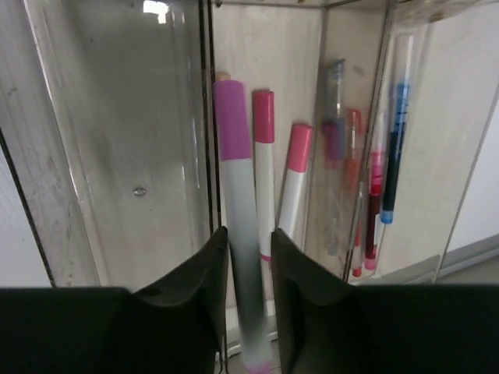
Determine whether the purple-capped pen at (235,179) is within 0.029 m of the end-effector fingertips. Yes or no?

No.

